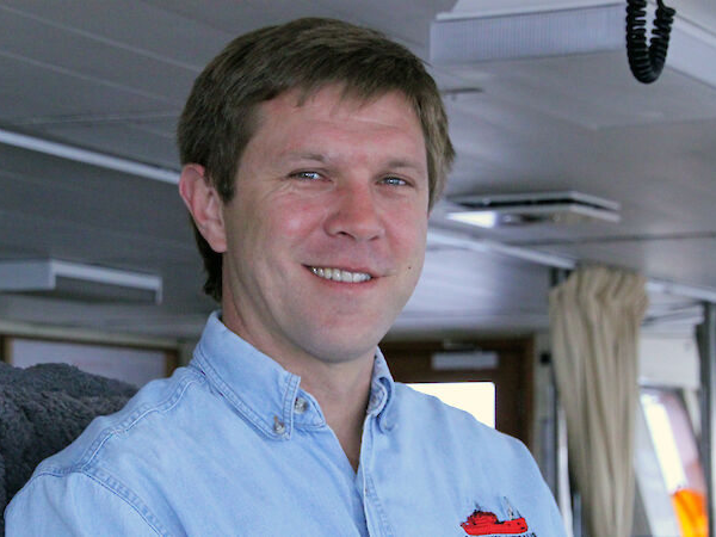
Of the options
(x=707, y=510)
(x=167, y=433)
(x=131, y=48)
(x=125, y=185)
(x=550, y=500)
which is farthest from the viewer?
(x=707, y=510)

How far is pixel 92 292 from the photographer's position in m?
8.67

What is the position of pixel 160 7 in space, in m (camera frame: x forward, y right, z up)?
(3.44, -0.53, 0.70)

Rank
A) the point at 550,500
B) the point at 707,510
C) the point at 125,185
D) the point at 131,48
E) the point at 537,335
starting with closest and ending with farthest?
the point at 550,500, the point at 131,48, the point at 125,185, the point at 707,510, the point at 537,335

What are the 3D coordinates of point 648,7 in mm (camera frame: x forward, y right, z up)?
(3296, 739, 663)

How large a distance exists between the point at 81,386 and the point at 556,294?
6.36m

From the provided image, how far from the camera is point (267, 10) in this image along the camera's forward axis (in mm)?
3448

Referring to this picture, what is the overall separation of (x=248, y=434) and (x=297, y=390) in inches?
2.7

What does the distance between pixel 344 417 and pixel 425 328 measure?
10.8m

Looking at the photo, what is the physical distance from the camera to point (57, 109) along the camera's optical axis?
4575 mm

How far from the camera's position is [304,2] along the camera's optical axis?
3.37 metres

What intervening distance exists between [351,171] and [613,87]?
103 inches

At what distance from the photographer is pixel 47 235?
24.1 feet

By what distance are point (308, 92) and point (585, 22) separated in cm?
213

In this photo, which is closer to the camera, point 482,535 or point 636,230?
point 482,535

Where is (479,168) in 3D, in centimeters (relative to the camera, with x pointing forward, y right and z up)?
(557, 52, 43)

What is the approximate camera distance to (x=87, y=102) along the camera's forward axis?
14.7 feet

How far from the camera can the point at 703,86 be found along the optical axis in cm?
373

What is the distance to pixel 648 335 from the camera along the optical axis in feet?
42.7

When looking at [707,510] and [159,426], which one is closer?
[159,426]

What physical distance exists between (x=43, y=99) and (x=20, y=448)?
3.25 m

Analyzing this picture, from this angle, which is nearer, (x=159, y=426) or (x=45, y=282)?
(x=159, y=426)

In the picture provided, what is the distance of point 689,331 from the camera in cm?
1240
